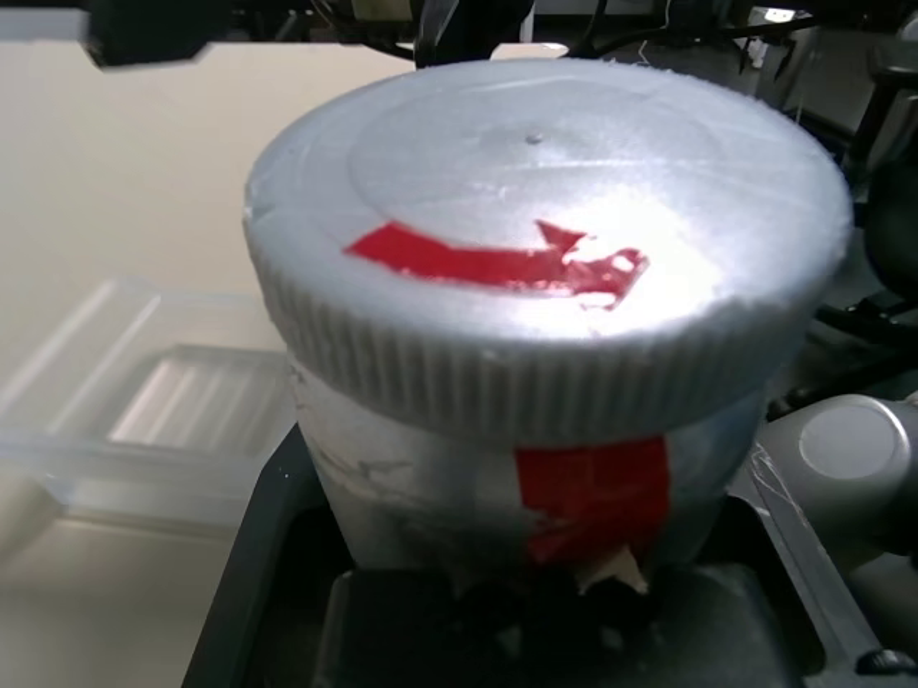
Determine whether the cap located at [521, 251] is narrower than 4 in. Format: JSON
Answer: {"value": true}
